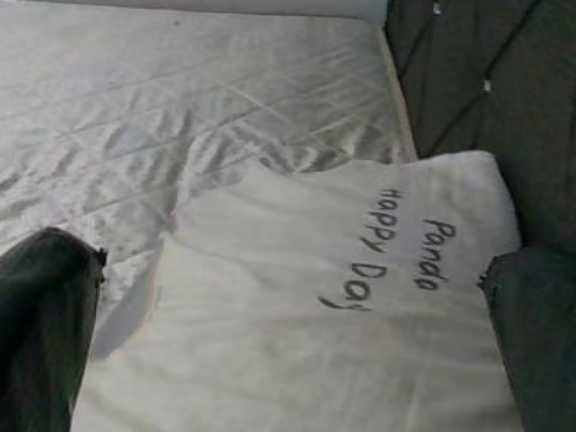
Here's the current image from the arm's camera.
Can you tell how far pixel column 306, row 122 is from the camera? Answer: 89.5 cm
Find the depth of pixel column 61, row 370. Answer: 8.0 cm
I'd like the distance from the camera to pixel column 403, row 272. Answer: 39.7 cm
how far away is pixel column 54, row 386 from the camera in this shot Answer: 7.8 cm
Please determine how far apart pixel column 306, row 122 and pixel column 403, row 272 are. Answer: 52.9 cm
